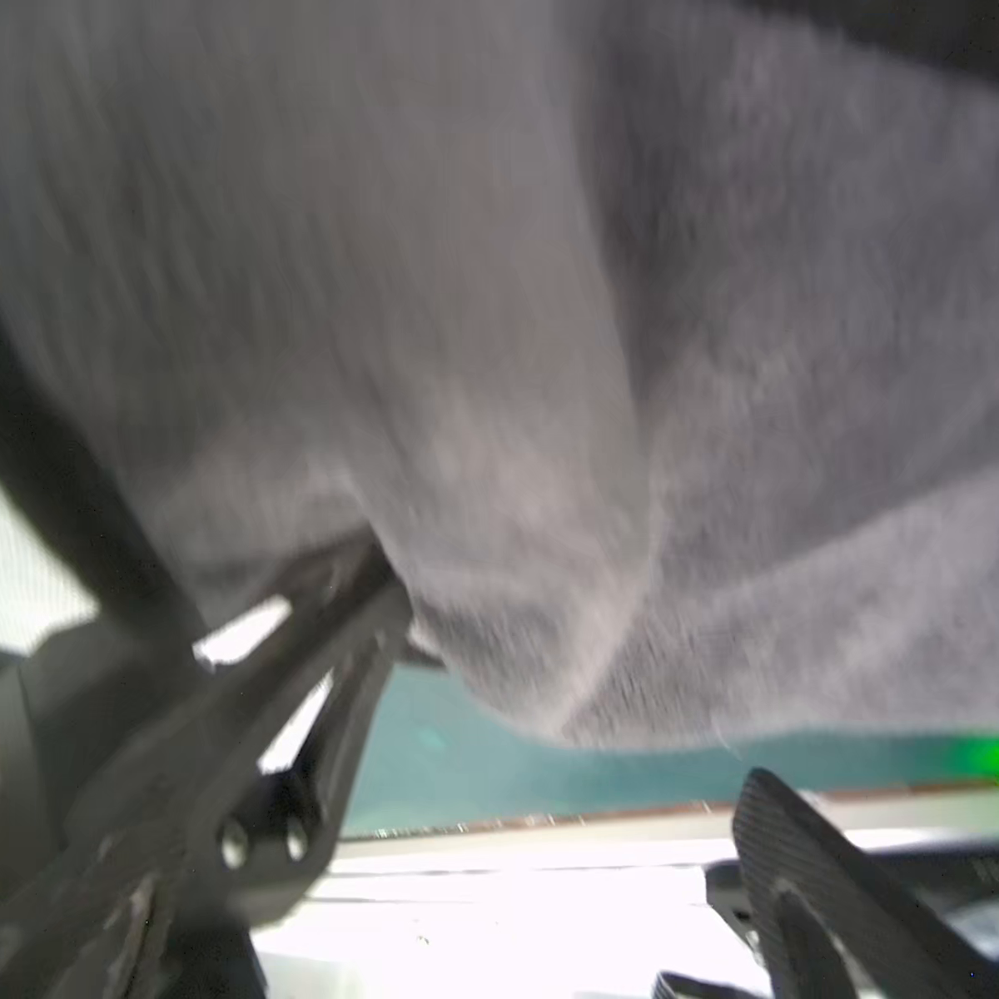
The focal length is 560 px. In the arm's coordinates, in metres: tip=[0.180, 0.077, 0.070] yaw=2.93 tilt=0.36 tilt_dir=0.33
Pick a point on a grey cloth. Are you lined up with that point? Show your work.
Grey cloth: at (738, 335)
Going straight down, the gripper lands at: (536, 552)
Error right in the image ≈ 0.030 m
Error up in the image ≈ 0.060 m
Image right, in the arm's axes = (cos(yaw), sin(yaw)) = (cos(2.93), sin(2.93)) = (-0.978, 0.210)
Image up, in the arm's axes = (-sin(yaw), cos(yaw)) = (-0.210, -0.978)
Move = error right × image right + error up × image up = 0.030 × (-0.978, 0.210) + 0.060 × (-0.210, -0.978) = (-0.042, -0.052) m
New position = tip + move = (0.180, 0.077) + (-0.042, -0.052) = (0.138, 0.025) m
Distance to move = √((-0.042)² + (-0.052)²) = 0.067 m
Lined up (within 0.02 m)? 0.067 ≥ 0.02, so no
